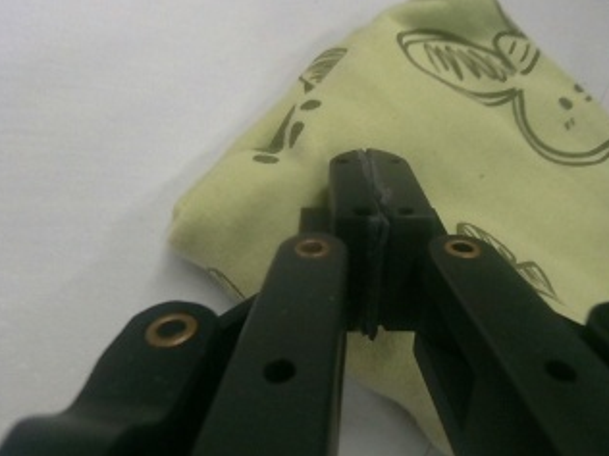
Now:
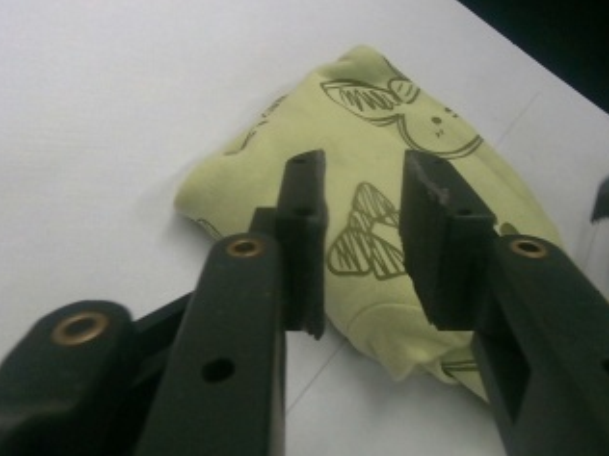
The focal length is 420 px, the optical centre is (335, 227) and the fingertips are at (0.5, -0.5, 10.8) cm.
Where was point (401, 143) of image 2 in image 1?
[517, 135]
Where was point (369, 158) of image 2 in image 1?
[470, 155]
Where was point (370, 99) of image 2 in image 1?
[473, 62]
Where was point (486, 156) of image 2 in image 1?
out of view
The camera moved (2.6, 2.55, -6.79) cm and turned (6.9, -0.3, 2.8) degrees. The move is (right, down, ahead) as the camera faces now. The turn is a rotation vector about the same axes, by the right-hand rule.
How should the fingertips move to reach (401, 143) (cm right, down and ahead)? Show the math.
Same point in image 1: (517, 135)
Lens distortion: small
With the camera's turn undone = (517, 135) rotated by (-6.9, 0.3, -2.8) degrees = (513, 178)
Disparity in x = 513 - 401 = 112 px
Pixels from centre = 513 - 335 = 178 px
Depth = (focal length * move right - pixels from centre * move ahead) / disparity = (420 * 2.6 - 178 * (-6.79)) / 112 = (1092 - (-1208.62)) / 112 = 2300.62 / 112 = 20.5 cm
Right of the camera = (x - centre x) * depth / focal length = (401 - 335) * 20.5 / 420 = 3.2 cm
Down from the camera = (y - centre y) * depth / focal length = (143 - 227) * 20.5 / 420 = -4.1 cm
From the fingertips = (right, down, depth) - fingertips = (3.2, -4.1, 20.5) - (0.5, -0.5, 10.8) = (2.7, -3.6, 9.7) cm
Between the fingers? no
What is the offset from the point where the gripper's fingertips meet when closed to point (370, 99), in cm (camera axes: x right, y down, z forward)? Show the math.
Same point in image 1: (473, 62)
Lens distortion: small
With the camera's turn undone = (473, 62) rotated by (-6.9, 0.3, -2.8) degrees = (463, 112)
Disparity in x = 463 - 370 = 93 px
Pixels from centre = 463 - 335 = 128 px
Depth = (focal length * move right - pixels from centre * move ahead) / disparity = (420 * 2.6 - 128 * (-6.79)) / 93 = (1092 - (-869.12)) / 93 = 1961.12 / 93 = 21.1 cm
Right of the camera = (x - centre x) * depth / focal length = (370 - 335) * 21.1 / 420 = 1.8 cm
Down from the camera = (y - centre y) * depth / focal length = (99 - 227) * 21.1 / 420 = -6.4 cm
From the fingertips = (right, down, depth) - fingertips = (1.8, -6.4, 21.1) - (0.5, -0.5, 10.8) = (1.3, -5.9, 10.3) cm
Between the fingers? no
